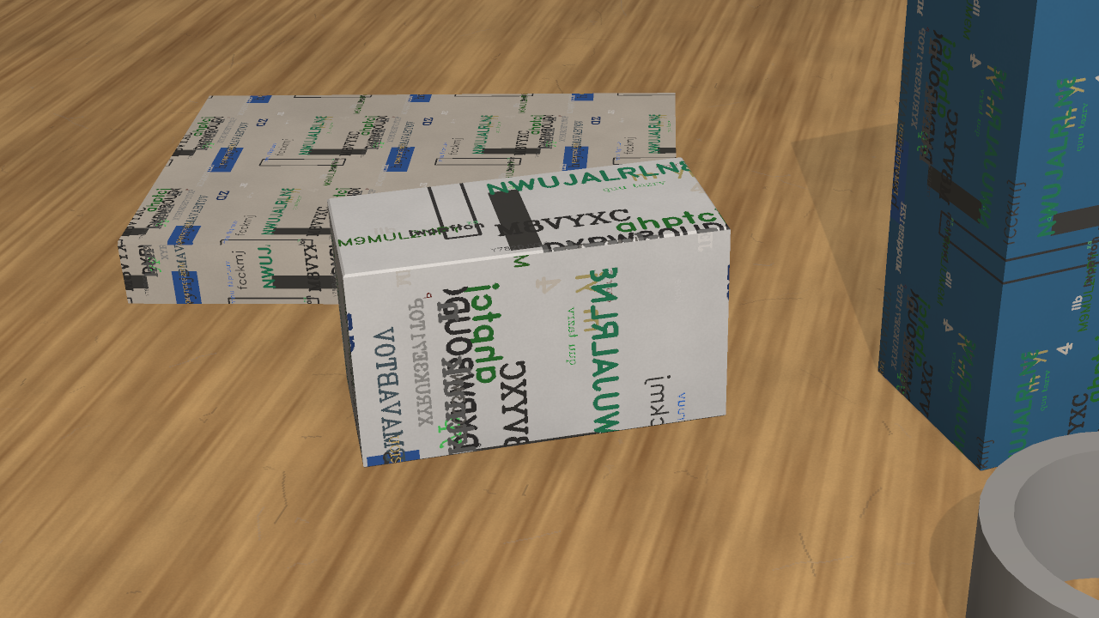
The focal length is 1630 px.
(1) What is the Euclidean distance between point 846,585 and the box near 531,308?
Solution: approx. 0.14 meters
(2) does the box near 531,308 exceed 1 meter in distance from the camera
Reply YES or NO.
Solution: NO
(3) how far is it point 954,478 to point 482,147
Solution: approx. 0.28 meters
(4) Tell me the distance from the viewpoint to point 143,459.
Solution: approx. 0.57 meters
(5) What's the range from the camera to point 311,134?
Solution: approx. 0.75 meters
